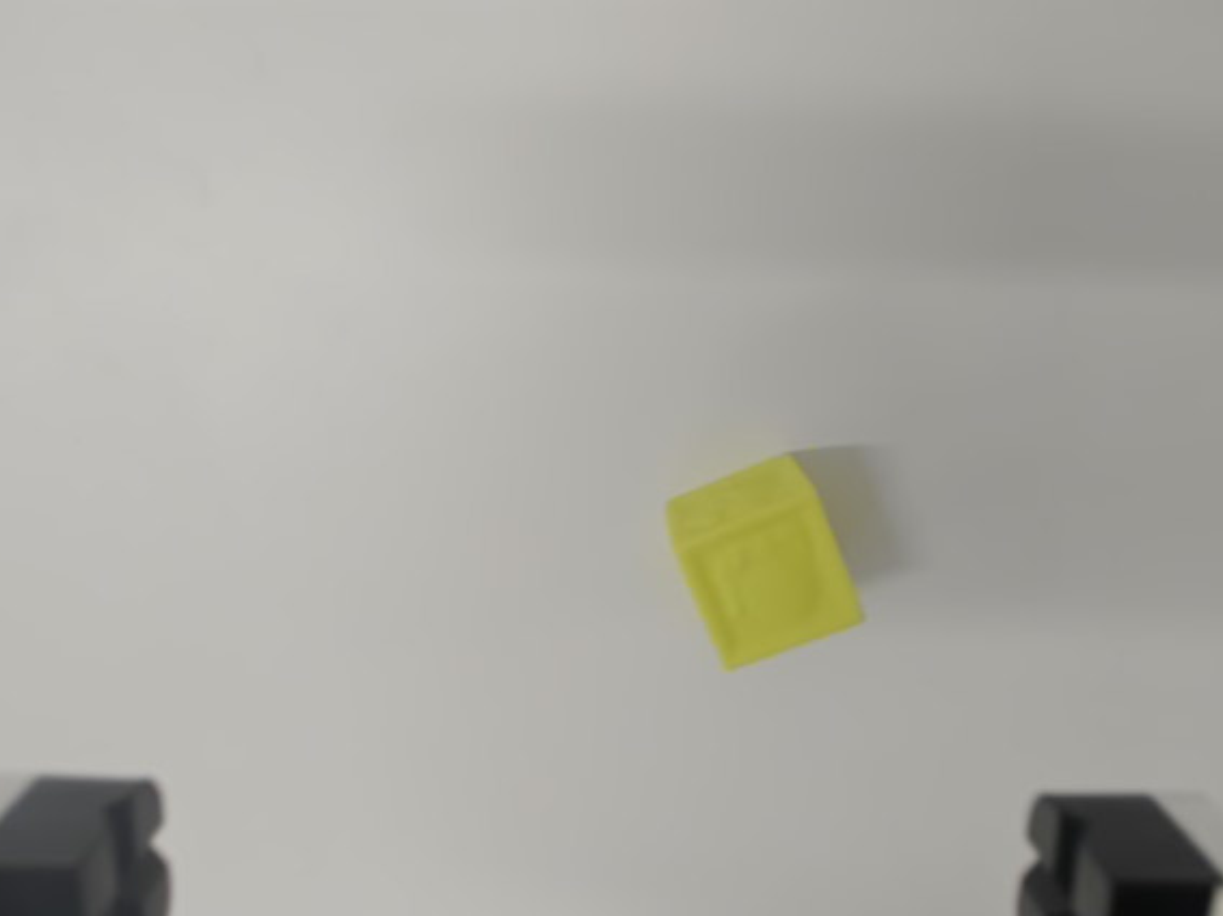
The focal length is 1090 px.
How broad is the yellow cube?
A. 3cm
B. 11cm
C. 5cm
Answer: C
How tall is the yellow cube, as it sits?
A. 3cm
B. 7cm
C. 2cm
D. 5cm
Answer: D
